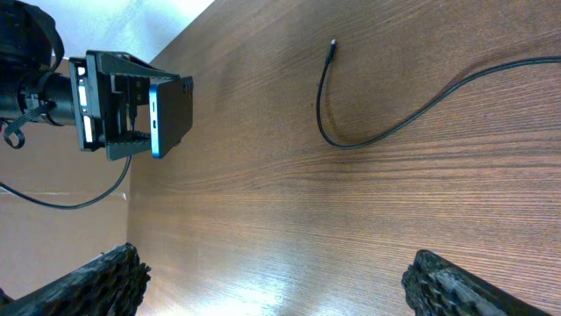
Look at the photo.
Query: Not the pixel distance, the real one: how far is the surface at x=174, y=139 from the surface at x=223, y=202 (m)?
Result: Just about 0.236 m.
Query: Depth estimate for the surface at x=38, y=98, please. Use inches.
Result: Looks like 11.8 in.
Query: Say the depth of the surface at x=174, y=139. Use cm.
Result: About 31.8 cm.
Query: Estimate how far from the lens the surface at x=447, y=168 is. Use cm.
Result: The depth is 26.6 cm.
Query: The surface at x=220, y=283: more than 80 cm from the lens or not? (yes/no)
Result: No
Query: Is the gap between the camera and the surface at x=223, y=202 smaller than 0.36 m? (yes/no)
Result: No
